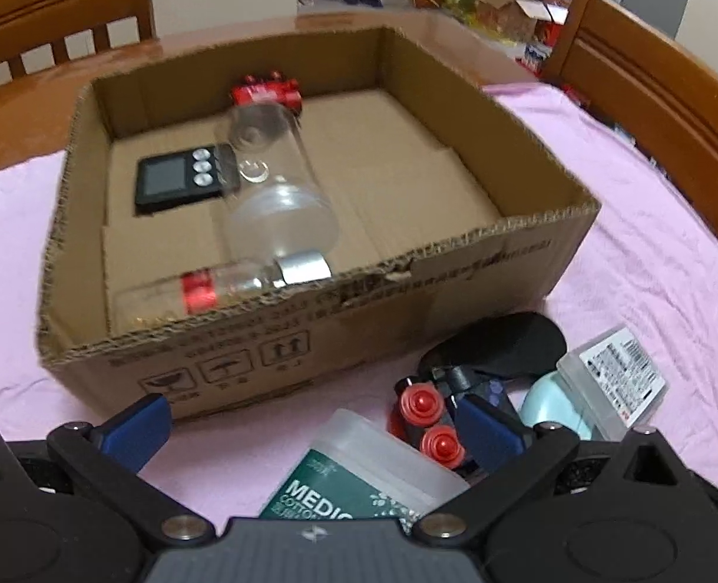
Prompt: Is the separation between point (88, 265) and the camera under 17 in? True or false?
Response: true

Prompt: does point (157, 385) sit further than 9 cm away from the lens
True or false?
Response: true

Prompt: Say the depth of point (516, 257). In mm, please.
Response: about 186 mm

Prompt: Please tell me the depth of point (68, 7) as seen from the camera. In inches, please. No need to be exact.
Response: about 20 in

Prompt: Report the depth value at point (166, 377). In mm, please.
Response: about 150 mm

